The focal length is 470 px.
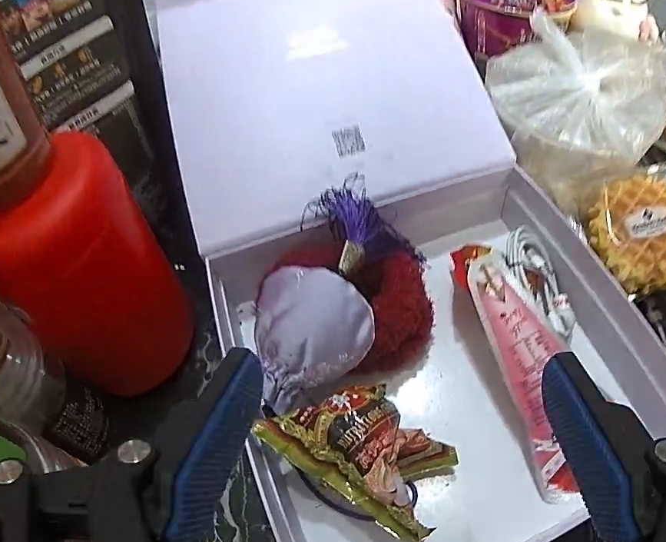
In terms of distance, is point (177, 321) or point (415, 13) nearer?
point (177, 321)

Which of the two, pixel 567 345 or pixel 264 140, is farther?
pixel 264 140

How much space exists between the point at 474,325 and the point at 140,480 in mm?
258

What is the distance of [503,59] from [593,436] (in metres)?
0.32

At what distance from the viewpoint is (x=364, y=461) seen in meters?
0.20

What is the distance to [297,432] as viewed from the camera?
0.21 m

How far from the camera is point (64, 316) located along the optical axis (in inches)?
8.55

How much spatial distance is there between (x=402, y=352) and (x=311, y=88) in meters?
0.18

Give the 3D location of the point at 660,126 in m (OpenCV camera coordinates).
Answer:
(0.241, -0.105, 0.276)

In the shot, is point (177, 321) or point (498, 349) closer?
point (498, 349)

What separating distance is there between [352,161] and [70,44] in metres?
0.20

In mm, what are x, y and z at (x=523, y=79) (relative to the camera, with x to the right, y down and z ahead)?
(138, -141, 307)

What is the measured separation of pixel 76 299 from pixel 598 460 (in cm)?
23.0

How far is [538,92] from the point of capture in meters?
0.30

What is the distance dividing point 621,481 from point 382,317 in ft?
0.64

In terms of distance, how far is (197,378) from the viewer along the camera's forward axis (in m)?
0.30

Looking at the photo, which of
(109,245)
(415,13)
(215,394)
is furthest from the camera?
(415,13)

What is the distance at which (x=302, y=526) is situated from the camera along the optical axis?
236mm

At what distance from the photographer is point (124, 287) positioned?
0.788 ft

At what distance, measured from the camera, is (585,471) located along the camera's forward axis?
0.08m

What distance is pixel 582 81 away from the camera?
11.48 inches

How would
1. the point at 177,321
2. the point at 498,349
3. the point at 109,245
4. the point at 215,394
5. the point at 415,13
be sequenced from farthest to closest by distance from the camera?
the point at 415,13, the point at 177,321, the point at 498,349, the point at 109,245, the point at 215,394

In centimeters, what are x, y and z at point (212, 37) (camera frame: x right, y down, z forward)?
(-9.4, -16.9, 31.0)
